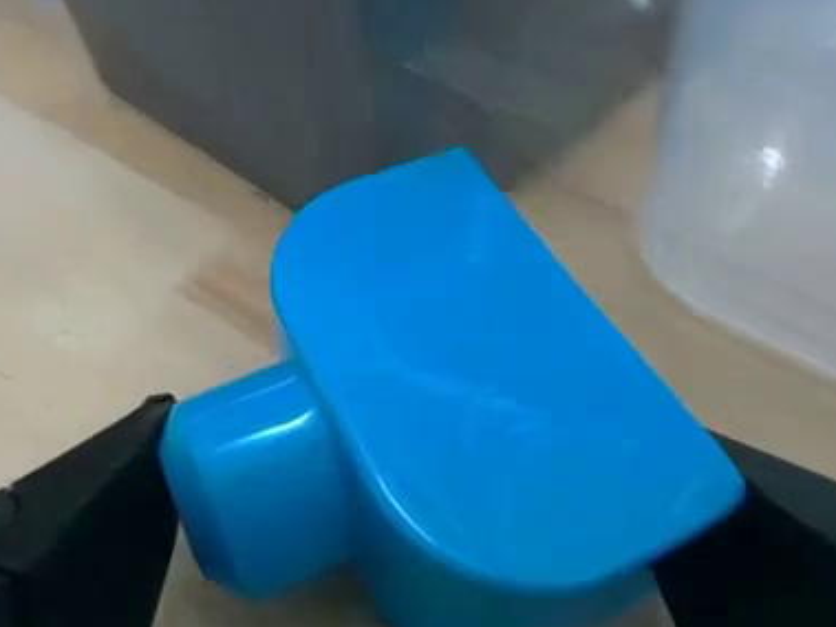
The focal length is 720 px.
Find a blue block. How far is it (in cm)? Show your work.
Position in the image: (462, 407)
Edges: (248, 595), (590, 302)
Size in the image = √((590 - 248)² + (595 - 302)²) = 450 px
Physical size ≈ 5.4 cm
Depth = focal length × physical size / size in the image = 720 × 5.4 / 450 = 8.6 cm
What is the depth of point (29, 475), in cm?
7.8
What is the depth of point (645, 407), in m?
0.080
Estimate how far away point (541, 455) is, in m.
0.077
